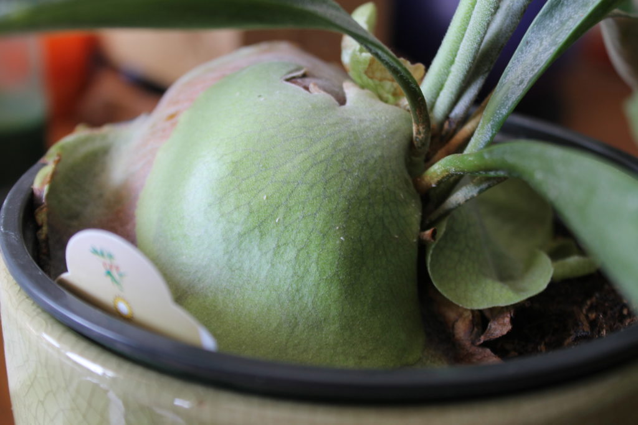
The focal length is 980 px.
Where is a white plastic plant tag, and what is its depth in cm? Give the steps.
Location: (128, 286)
Edge pixels: (68, 242), (215, 350)
Apparent span = √((215 − 68)² + (350 − 242)²) = 182 px
Physical span ≈ 4.3 cm
Depth = focal length × physical span / apparent span = 980 × 4.3 / 182 = 23.2 cm
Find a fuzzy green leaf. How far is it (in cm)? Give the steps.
Location: (494, 247)
Edge pixels: (447, 296), (542, 198)
Apparent span = √((542 − 447)² + (296 − 198)²) = 136 px
Physical span ≈ 4.1 cm
Depth = focal length × physical span / apparent span = 980 × 4.1 / 136 = 29.5 cm
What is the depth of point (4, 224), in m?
0.254
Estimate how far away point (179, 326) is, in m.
0.222
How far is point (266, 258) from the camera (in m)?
0.254
